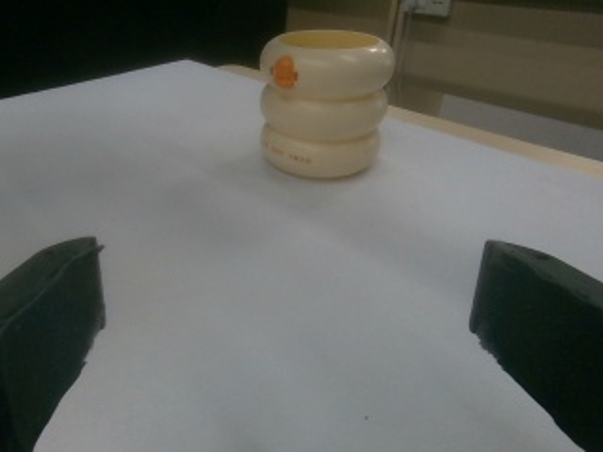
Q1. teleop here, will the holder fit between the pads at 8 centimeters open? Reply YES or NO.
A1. NO

